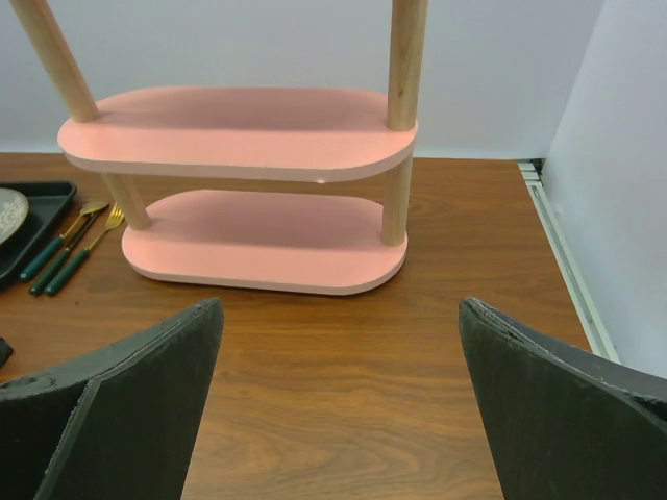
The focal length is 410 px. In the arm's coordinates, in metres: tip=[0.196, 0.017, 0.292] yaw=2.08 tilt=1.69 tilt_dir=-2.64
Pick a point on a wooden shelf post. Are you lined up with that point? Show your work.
Wooden shelf post: at (406, 39)
Where the gripper would land if lowered vertically: below the picture
Gap right in the picture ≈ 0.059 m
Gap up in the picture ≈ 0.291 m
Picture right, in the arm's axes = (cos(yaw), sin(yaw)) = (cos(2.08), sin(2.08)) = (-0.487, 0.873)
Picture up, in the arm's axes = (-sin(yaw), cos(yaw)) = (-0.873, -0.487)
Move = gap right × picture right + gap up × picture up = 0.059 × (-0.487, 0.873) + 0.291 × (-0.873, -0.487) = (-0.283, -0.090) m
New position = tip + move = (0.196, 0.017) + (-0.283, -0.090) = (-0.087, -0.073) m
Distance to move = √((-0.283)² + (-0.090)²) = 0.297 m
Lined up (within 0.02 m)? 0.297 ≥ 0.02, so no
